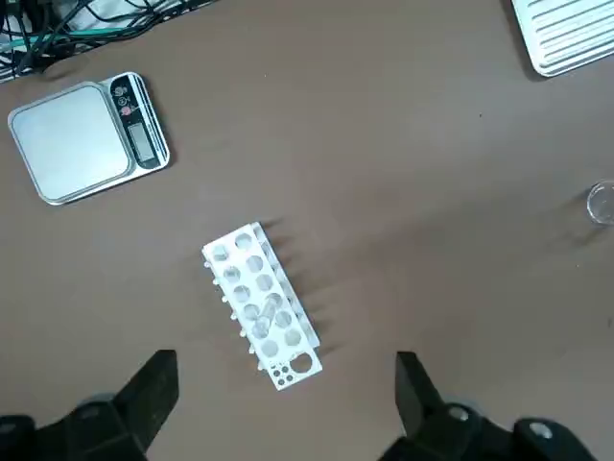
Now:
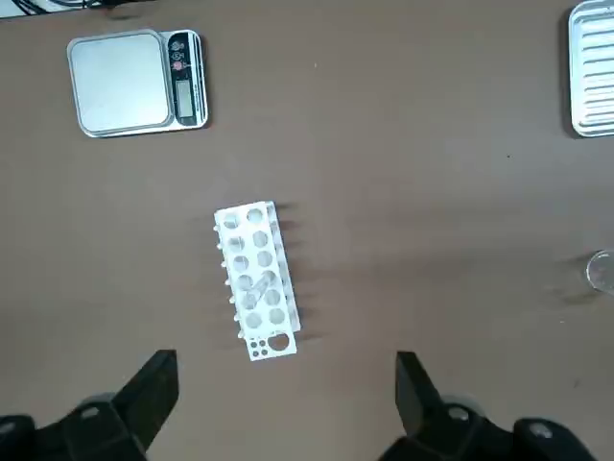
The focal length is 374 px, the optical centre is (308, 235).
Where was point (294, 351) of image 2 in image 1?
[319, 368]
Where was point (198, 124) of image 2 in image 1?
[161, 164]
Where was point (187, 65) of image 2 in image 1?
[135, 108]
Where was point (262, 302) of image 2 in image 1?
[274, 327]
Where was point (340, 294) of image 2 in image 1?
[350, 297]
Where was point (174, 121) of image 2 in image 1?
[136, 167]
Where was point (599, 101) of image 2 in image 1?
[552, 39]
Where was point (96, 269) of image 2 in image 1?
[95, 339]
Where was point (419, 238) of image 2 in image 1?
[414, 220]
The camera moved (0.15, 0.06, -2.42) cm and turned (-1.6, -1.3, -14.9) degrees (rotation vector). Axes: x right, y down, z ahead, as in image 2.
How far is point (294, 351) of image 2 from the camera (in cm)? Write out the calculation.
Match in image 1: (319, 368)
Lens distortion: small
Corrected for the turn = (319, 368) rotated by (1.6, 1.3, 14.9) degrees = (294, 356)
Disparity in y = 356 - 351 = 5 px, too small to triangulate
Estimated depth: about 54.0 cm
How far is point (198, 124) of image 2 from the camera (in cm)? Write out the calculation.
Match in image 1: (161, 164)
Lens distortion: small
Corrected for the turn = (161, 164) rotated by (1.6, 1.3, 14.9) degrees = (194, 119)
Disparity in y = 119 - 124 = -5 px, too small to triangulate
Estimated depth: about 58.2 cm
